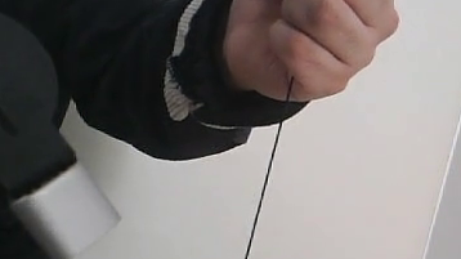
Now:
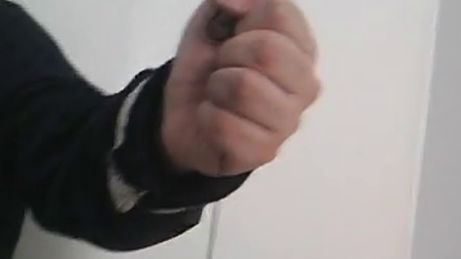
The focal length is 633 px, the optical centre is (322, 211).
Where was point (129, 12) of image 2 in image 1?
out of view
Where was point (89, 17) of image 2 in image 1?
out of view
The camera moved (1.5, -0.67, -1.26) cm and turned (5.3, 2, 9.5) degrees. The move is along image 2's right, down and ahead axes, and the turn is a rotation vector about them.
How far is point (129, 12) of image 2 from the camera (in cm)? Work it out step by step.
Match in image 1: out of view, so can't triangulate
Estimated depth ≈ 62.0 cm
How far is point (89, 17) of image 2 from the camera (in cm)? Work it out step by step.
Match in image 1: out of view, so can't triangulate
Estimated depth ≈ 59.9 cm
